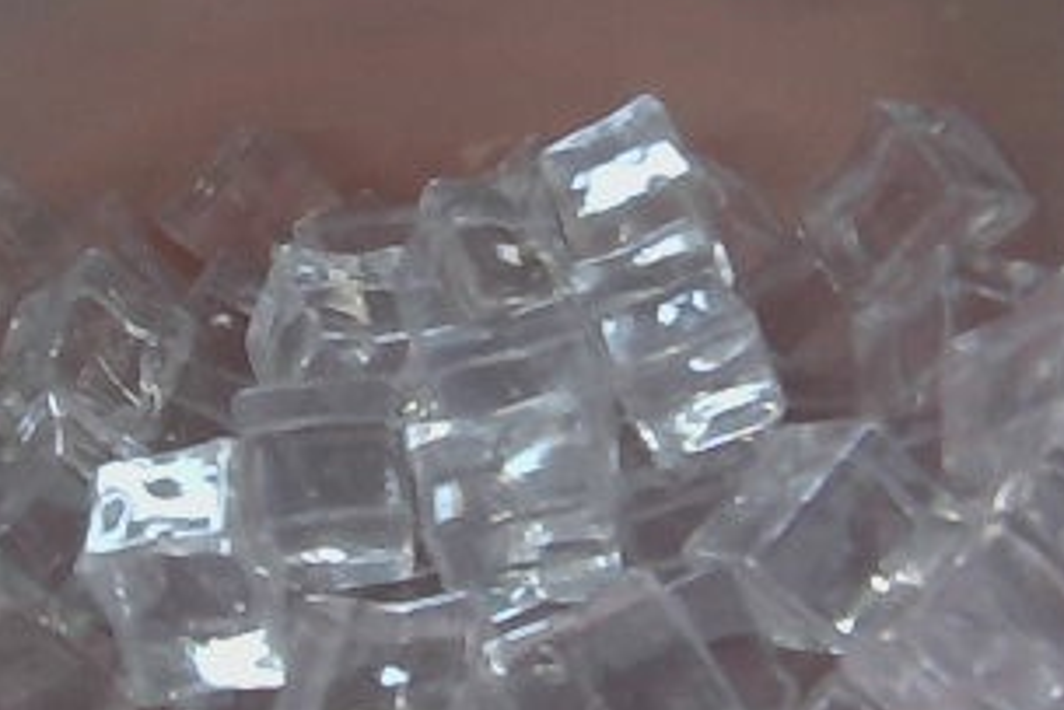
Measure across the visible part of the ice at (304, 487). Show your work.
Physical span ~ 2.2 cm
Edges: (242, 495), (402, 477)
Apparent span = sqrt((402 - 242)**2 + (495 - 477)**2) = 161 px
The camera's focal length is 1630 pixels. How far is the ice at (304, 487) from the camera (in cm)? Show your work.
Depth = focal length * physical span / apparent span = 1630 * 2.2 / 161 = 22.3 cm
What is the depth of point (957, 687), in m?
0.178
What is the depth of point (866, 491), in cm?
20.5
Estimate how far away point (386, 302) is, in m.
0.237
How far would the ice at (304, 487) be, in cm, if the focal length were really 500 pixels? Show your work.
Depth = focal length * physical span / apparent span = 500 * 2.2 / 161 = 6.8 cm
